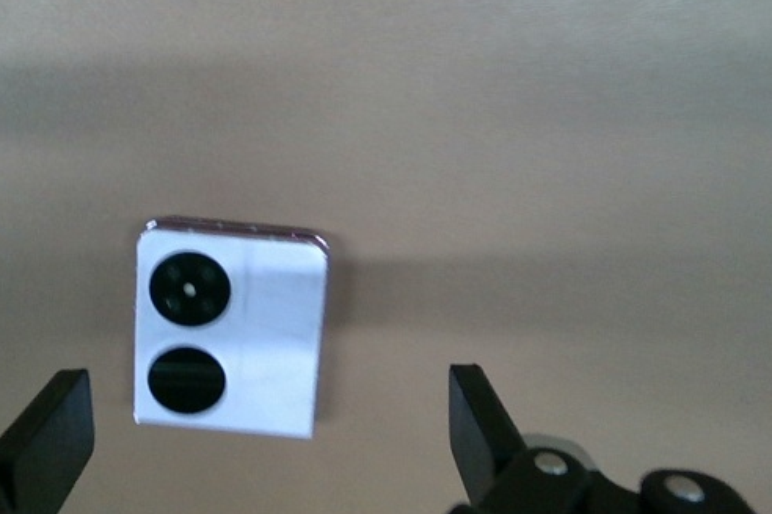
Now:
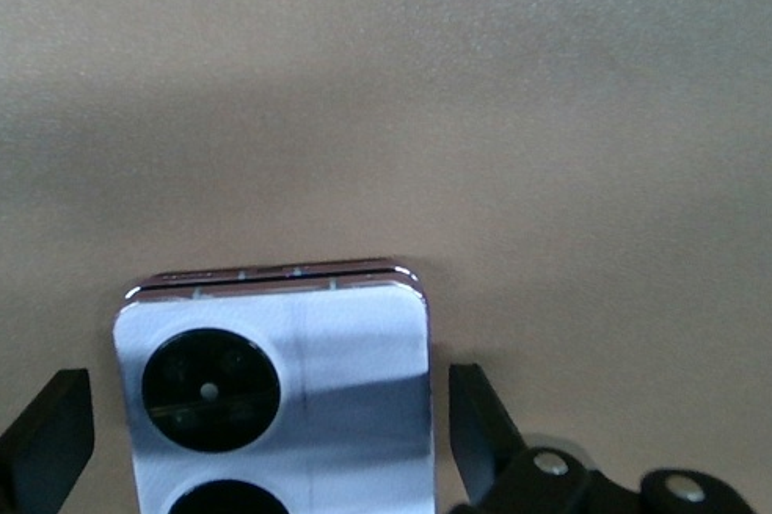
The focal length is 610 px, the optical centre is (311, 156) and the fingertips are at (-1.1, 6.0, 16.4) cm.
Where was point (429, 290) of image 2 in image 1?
[333, 253]
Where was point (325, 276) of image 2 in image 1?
[269, 233]
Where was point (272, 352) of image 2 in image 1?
[230, 272]
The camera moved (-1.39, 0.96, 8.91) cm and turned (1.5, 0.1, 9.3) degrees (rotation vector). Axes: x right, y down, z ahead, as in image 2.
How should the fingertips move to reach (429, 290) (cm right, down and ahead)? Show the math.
Match in image 1: (333, 253)
Lens distortion: small
Corrected for the turn = (333, 253) rotated by (-1.5, -0.1, -9.3) degrees = (349, 265)
Disparity in x = 349 − 429 = -80 px
Pixels from centre = 349 − 311 = 38 px
Depth = (focal length × move right − pixels from centre × move ahead) / disparity = (610 × (-1.39) − 38 × 8.91) / (-80) = (-847.9 − 338.58) / (-80) = -1186.48 / (-80) = 14.8 cm
Right of the camera = (x − centre x) × depth / focal length = (429 − 311) × 14.8 / 610 = 2.9 cm
Down from the camera = (y − centre y) × depth / focal length = (290 − 156) × 14.8 / 610 = 3.3 cm
Offset = (right, down, depth) − fingertips = (2.9, 3.3, 14.8) − (-1.1, 6.0, 16.4) = (4.0, -2.7, -1.6) cm
Is that point where the fingertips would close? no
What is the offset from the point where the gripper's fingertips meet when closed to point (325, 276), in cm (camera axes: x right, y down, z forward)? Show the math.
Match in image 1: (269, 233)
Lens distortion: small
Corrected for the turn = (269, 233) rotated by (-1.5, -0.1, -9.3) degrees = (282, 255)
Disparity in x = 282 − 325 = -43 px
Pixels from centre = 282 − 311 = -29 px
Depth = (focal length × move right − pixels from centre × move ahead) / disparity = (610 × (-1.39) − (-29) × 8.91) / (-43) = (-847.9 − (-258.39)) / (-43) = -589.51 / (-43) = 13.7 cm
Right of the camera = (x − centre x) × depth / focal length = (325 − 311) × 13.7 / 610 = 0.3 cm
Down from the camera = (y − centre y) × depth / focal length = (276 − 156) × 13.7 / 610 = 2.7 cm
Offset = (right, down, depth) − fingertips = (0.3, 2.7, 13.7) − (-1.1, 6.0, 16.4) = (1.4, -3.3, -2.7) cm
Is that point where the fingertips would close? no
